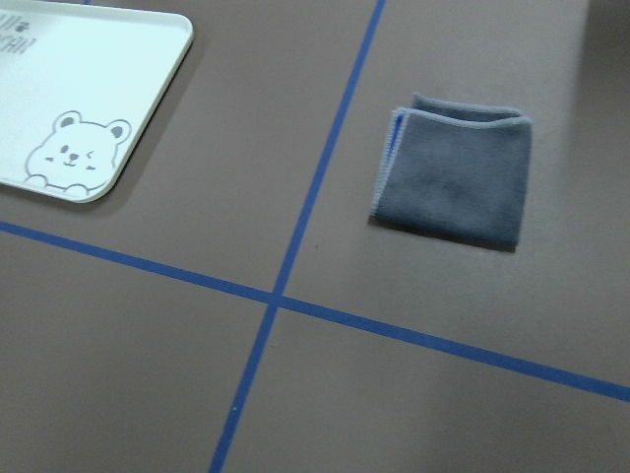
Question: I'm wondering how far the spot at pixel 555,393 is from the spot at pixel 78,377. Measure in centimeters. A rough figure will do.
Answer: About 39 centimeters, straight-line.

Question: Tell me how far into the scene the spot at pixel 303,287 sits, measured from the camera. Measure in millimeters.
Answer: I'd say 394 millimeters.

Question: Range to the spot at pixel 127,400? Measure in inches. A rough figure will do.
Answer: It's about 15 inches away.

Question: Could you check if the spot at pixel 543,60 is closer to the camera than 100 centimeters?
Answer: Yes

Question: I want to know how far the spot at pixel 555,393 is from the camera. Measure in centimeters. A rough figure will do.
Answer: About 33 centimeters.

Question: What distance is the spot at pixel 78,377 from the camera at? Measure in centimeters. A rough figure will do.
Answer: Roughly 40 centimeters.

